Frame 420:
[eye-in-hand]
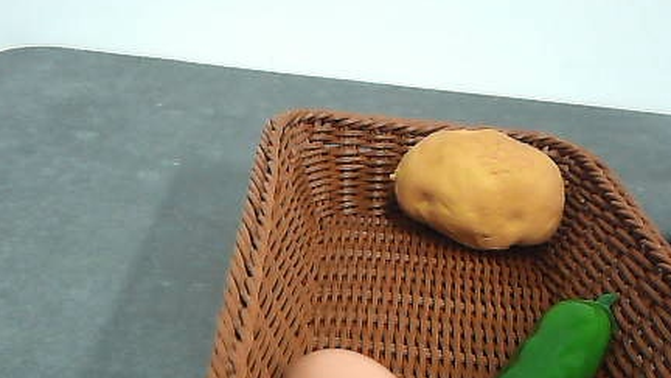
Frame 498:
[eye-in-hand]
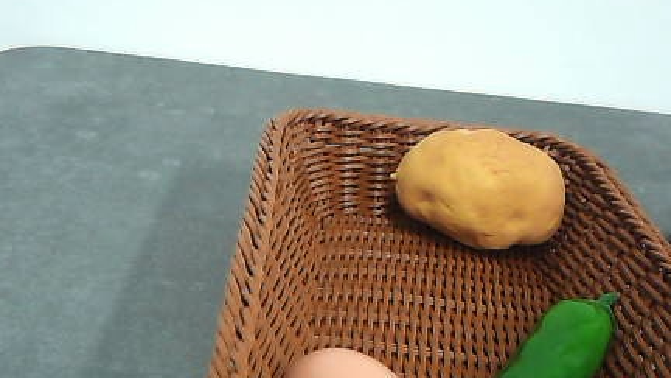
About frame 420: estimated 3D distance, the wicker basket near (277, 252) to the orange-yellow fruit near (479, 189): 12.7 centimetres
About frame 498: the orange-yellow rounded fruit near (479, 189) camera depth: 37.1 centimetres
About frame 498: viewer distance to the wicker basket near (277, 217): 32.7 centimetres
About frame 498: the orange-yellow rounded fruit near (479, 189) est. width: 6.5 centimetres
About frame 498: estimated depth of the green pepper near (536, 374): 27.7 centimetres
